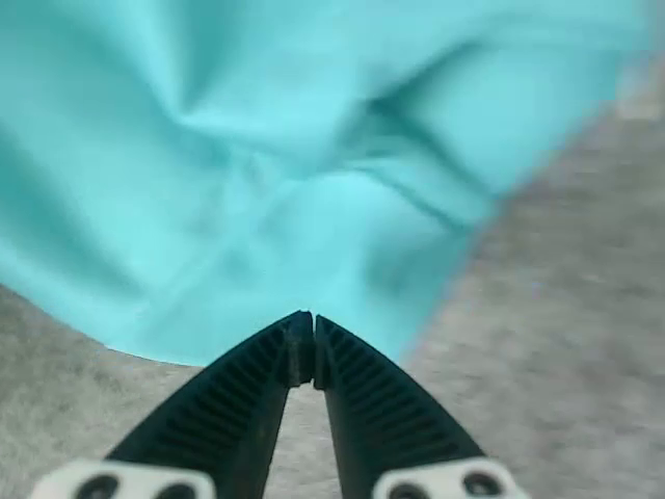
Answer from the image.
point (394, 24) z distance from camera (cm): 13.4
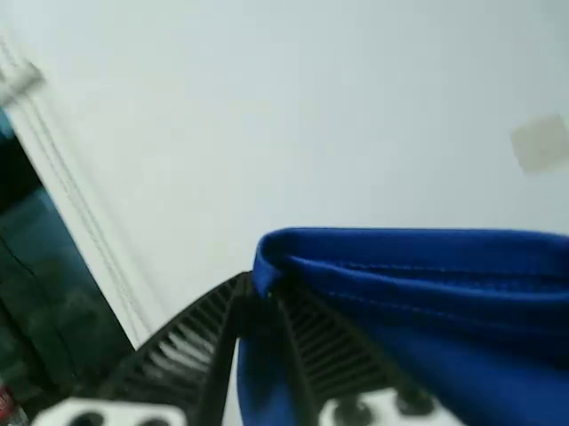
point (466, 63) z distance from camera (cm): 51.0
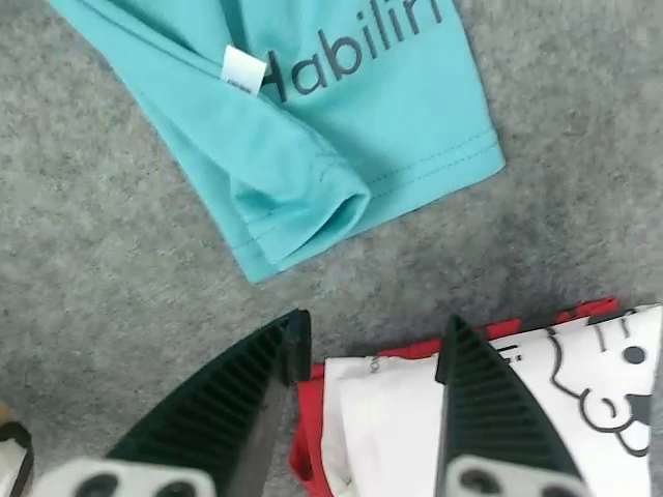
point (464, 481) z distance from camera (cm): 7.3
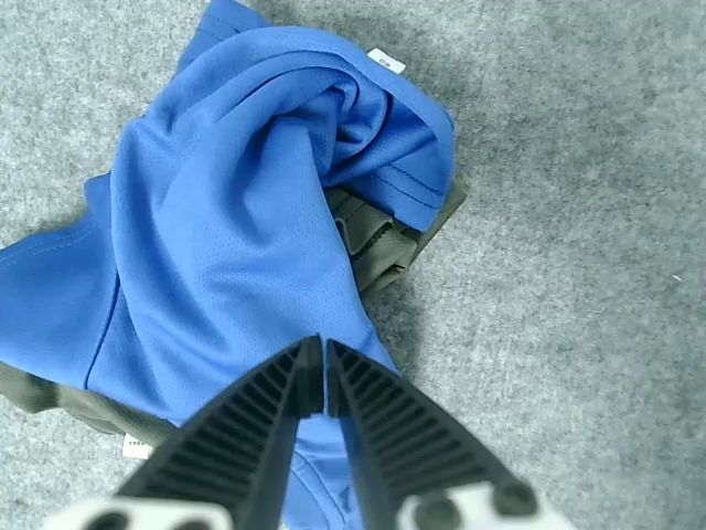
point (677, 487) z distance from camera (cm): 24.1
